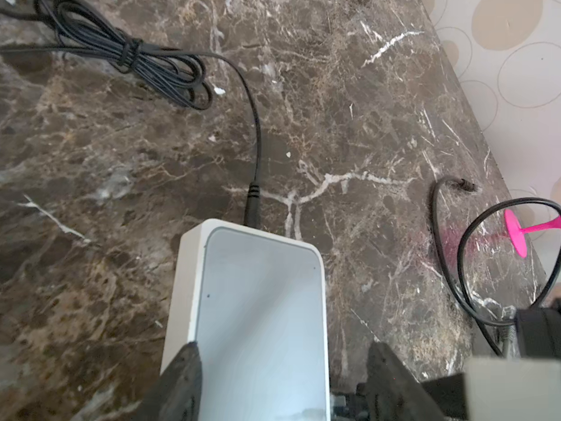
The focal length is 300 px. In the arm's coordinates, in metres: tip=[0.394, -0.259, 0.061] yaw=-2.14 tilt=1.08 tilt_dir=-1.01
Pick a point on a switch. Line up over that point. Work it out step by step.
Switch: pixel (258, 315)
Where the gripper would land: (235, 361)
Offset right in the picture ≈ 0.009 m
Offset up in the picture ≈ 0.015 m
Picture right, in the arm's axes = (cos(yaw), sin(yaw)) = (cos(-2.14), sin(-2.14)) = (-0.539, -0.842)
Picture up, in the arm's axes = (-sin(yaw), cos(yaw)) = (0.842, -0.539)
Move = offset right * picture right + offset up * picture up = 0.009 * (-0.539, -0.842) + 0.015 * (0.842, -0.539) = (0.008, -0.016) m
Target = tip + move = (0.394, -0.259) + (0.008, -0.016) = (0.402, -0.275) m
Distance to move = sqrt(0.008^2 + (-0.016)^2) = 0.018 m
Already lined up (within 0.02 m)? 0.018 < 0.02, so yes
